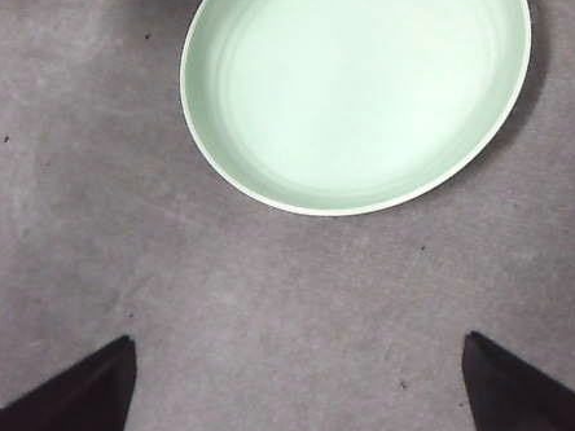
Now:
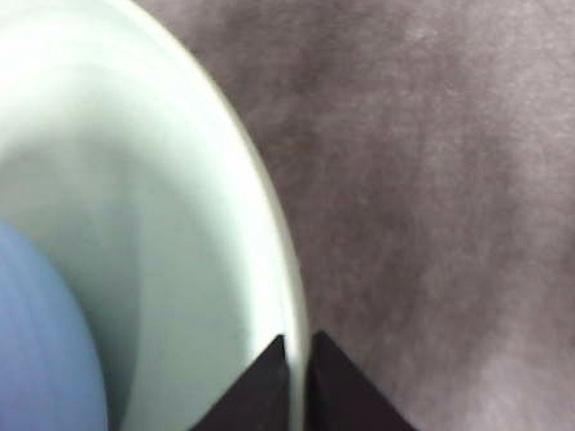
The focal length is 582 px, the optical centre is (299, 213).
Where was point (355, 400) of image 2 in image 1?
on the gripper
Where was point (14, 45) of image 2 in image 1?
out of view
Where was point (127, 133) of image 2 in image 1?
out of view
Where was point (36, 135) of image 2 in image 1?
out of view
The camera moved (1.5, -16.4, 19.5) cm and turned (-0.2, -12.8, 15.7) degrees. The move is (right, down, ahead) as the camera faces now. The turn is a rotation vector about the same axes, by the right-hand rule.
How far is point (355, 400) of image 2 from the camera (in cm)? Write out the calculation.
In image 1: it moves with the camera, so can't triangulate
Depth by eye ~ 9.1 cm
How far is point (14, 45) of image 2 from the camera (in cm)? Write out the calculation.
In image 1: out of view, so can't triangulate
Depth by eye ~ 16.0 cm
